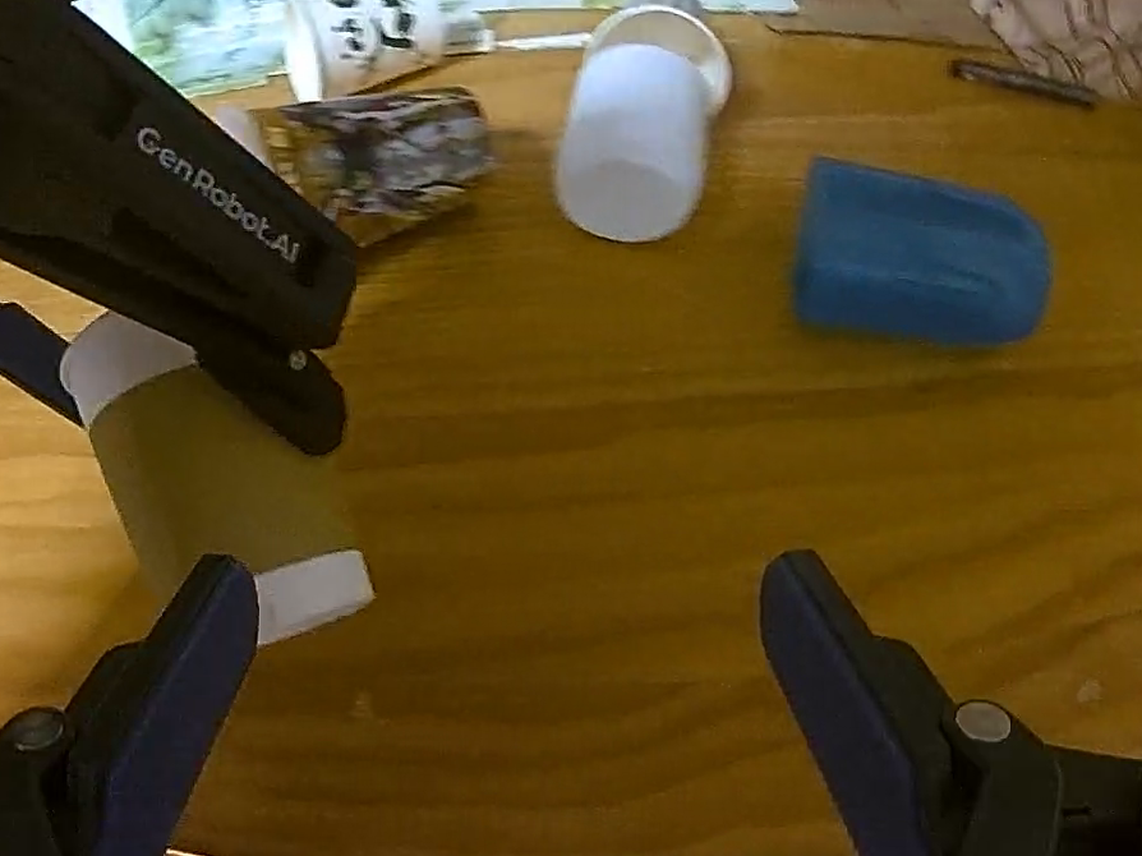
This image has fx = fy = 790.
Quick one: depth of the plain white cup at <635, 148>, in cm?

Approx. 31.0 centimeters.

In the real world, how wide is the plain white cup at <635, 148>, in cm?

Approx. 6.2 centimeters.

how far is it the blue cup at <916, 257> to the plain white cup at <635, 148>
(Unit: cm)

Approx. 11.9 centimeters.

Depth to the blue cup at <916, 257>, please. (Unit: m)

Approx. 0.258 meters.

